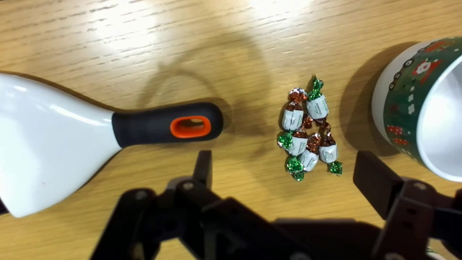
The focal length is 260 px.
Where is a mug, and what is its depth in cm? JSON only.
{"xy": [417, 91], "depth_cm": 20.9}
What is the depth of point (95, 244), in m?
0.317
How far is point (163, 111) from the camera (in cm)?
23.9
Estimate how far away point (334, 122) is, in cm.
29.4
